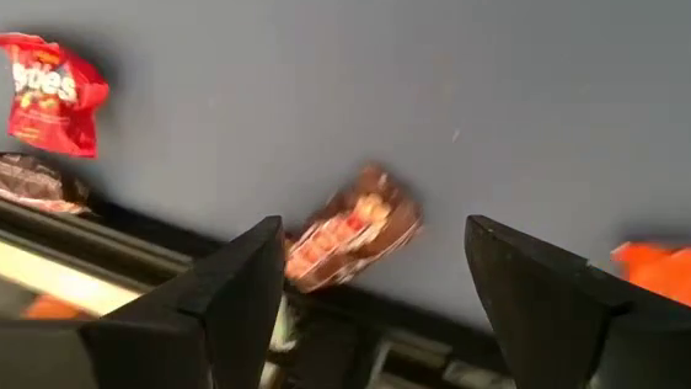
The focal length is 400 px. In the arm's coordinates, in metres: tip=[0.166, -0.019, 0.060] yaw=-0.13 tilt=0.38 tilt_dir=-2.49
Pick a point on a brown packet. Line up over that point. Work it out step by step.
Brown packet: pixel (351, 225)
Going straight down, the gripper lands at: (409, 120)
Gap right in the picture ≈ -0.020 m
Gap up in the picture ≈ -0.050 m
Picture right, in the arm's axes = (cos(yaw), sin(yaw)) = (cos(-0.13), sin(-0.13)) = (0.992, -0.130)
Picture up, in the arm's axes = (-sin(yaw), cos(yaw)) = (0.130, 0.992)
Move = gap right × picture right + gap up × picture up = -0.020 × (0.992, -0.130) + (-0.050) × (0.130, 0.992) = (-0.026, -0.047) m
Target = tip + move = (0.166, -0.019) + (-0.026, -0.047) = (0.140, -0.066) m
Distance to move = √((-0.026)² + (-0.047)²) = 0.054 m
Lined up already (within 0.02 m)? 0.054 ≥ 0.02, so no
